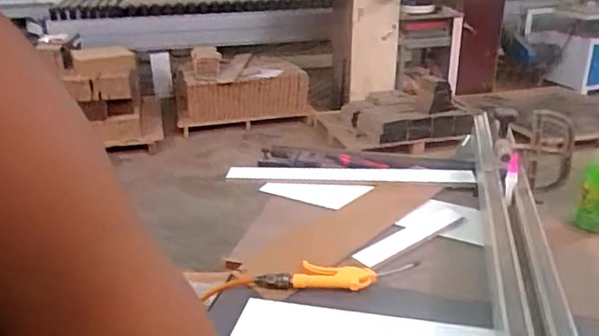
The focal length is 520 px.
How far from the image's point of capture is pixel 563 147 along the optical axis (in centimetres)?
104.2

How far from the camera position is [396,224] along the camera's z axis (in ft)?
3.46

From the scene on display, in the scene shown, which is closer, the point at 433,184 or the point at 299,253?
the point at 299,253

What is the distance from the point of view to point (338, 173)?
4.118 ft

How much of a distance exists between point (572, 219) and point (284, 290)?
66.6cm

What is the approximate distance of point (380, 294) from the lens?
0.87 m

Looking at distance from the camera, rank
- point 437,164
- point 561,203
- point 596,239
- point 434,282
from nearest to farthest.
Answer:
point 434,282 < point 596,239 < point 561,203 < point 437,164

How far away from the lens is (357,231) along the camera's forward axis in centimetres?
104.5

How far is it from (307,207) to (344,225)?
10.5cm

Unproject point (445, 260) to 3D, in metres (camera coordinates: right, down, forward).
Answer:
(0.268, 0.170, 0.958)

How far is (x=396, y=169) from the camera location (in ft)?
4.08

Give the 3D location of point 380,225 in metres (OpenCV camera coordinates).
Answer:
(0.164, 0.118, 1.059)

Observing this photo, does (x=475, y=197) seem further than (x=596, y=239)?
Yes

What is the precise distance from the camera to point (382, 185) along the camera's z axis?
1.21 meters

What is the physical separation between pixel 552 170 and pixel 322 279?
0.56 meters

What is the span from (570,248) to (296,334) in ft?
1.84

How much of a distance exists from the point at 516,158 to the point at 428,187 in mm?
205

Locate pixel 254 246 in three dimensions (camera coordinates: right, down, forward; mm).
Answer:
(-90, 156, 1036)

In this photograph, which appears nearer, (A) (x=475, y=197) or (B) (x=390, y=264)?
(B) (x=390, y=264)

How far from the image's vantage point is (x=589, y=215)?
102.7cm

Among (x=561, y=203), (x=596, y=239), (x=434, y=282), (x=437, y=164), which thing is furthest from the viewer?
(x=437, y=164)

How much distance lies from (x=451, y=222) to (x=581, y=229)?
10.05 inches

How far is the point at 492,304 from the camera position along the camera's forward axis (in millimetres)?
806
